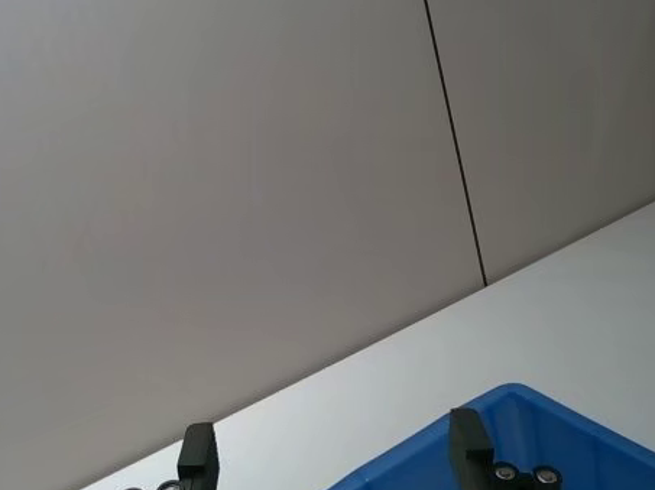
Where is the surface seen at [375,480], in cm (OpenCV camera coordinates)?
(2.7, 13.7, 33.2)

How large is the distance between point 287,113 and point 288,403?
28.2cm

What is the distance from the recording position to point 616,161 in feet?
2.43

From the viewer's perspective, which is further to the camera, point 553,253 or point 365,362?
point 553,253

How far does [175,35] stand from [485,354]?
40.7 cm

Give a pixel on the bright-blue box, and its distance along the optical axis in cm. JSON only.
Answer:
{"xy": [647, 483], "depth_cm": 29.9}

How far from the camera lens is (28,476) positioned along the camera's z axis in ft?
1.61

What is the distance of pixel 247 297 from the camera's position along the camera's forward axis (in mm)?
557

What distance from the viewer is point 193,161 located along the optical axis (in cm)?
51.1

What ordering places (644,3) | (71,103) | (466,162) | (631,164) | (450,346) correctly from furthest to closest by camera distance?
(631,164) > (644,3) > (466,162) > (450,346) > (71,103)

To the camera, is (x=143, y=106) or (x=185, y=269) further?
(x=185, y=269)

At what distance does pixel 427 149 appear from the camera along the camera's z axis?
0.62 m

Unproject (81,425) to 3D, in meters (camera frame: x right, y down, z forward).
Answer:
(-0.222, 0.163, 0.503)

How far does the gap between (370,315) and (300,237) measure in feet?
0.41

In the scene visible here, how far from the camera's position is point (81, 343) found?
49.2cm

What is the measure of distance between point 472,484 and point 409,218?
1.584 ft

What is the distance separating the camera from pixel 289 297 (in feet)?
1.89

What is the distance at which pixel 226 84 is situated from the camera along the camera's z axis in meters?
0.51
